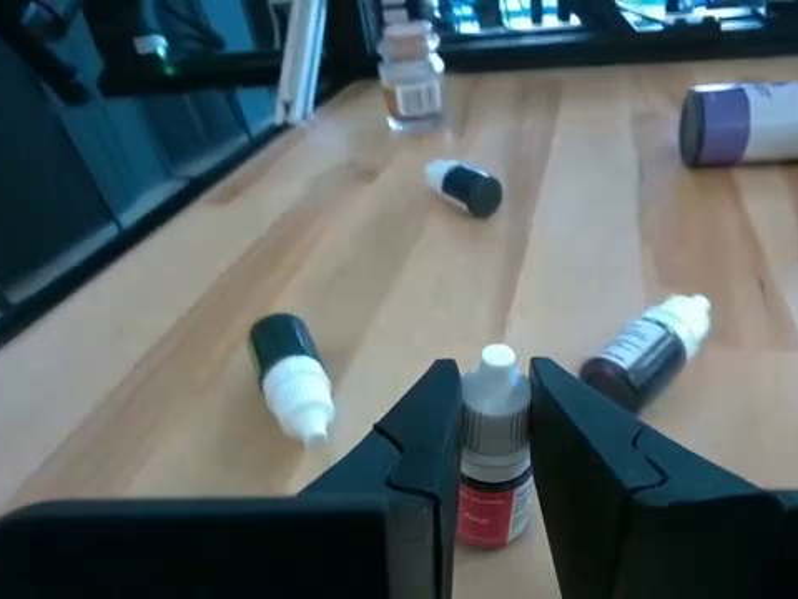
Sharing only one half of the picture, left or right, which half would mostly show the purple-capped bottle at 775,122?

Right

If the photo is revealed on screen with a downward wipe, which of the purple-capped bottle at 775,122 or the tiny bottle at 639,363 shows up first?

The purple-capped bottle

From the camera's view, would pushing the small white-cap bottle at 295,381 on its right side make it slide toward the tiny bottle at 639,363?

No

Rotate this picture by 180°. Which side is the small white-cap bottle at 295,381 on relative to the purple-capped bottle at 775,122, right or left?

Right

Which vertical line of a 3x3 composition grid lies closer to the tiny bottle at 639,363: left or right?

Right

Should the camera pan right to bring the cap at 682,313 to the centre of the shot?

Yes

